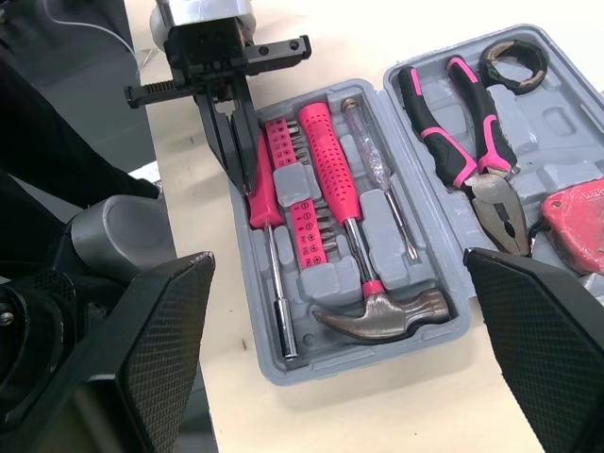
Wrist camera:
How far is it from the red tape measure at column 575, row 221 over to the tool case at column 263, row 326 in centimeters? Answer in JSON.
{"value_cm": 18.5}
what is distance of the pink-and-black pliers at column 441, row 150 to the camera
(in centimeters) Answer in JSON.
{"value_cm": 23.9}
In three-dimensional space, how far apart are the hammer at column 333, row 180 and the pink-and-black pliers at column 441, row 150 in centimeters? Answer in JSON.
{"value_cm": 7.1}
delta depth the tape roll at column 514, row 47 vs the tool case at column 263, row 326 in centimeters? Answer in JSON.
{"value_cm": 5.4}
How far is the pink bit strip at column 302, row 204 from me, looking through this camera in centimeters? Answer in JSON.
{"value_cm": 24.6}
